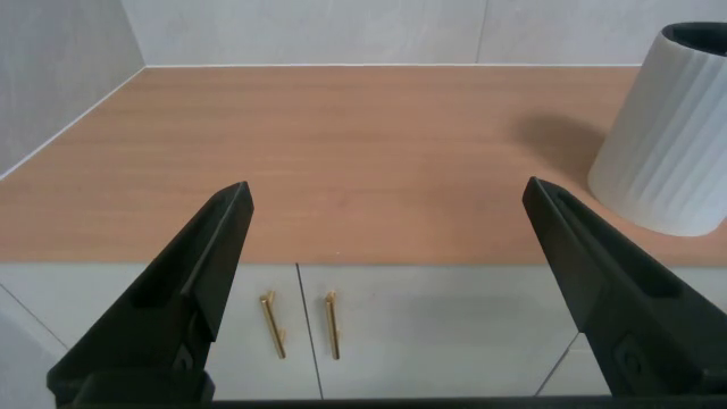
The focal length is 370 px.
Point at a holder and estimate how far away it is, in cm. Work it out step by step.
Pixel: (670, 131)
Endpoints: (657, 35), (657, 231)
Span in pixels = 231 - 35 = 196 px
Actual span ~ 21.7 cm
Distance from the camera = focal length * actual span / span in pixels = 370 * 21.7 / 196 = 41.0 cm
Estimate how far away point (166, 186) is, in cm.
52.6
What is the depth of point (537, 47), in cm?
83.7
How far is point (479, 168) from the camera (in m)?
0.548
